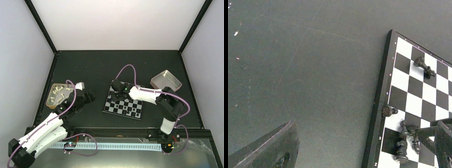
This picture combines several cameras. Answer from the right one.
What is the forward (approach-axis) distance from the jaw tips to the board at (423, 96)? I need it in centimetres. 18.8 centimetres
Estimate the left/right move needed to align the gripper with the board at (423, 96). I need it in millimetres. 91 millimetres right
